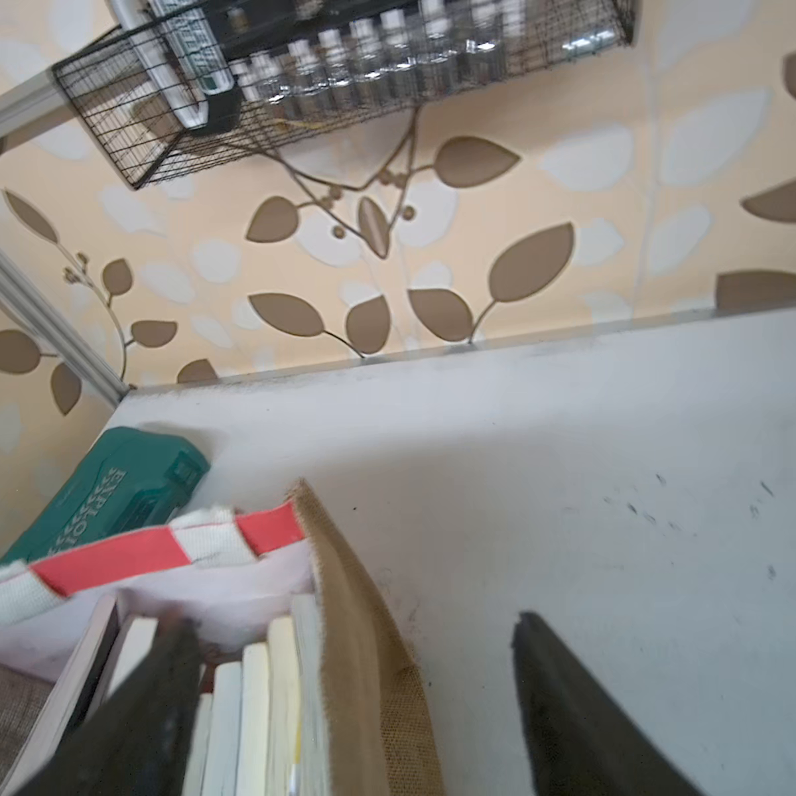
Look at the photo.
Prompt: In this image, is the book at (255, 703) less than 40 cm from the tips of the fingers?
Response: Yes.

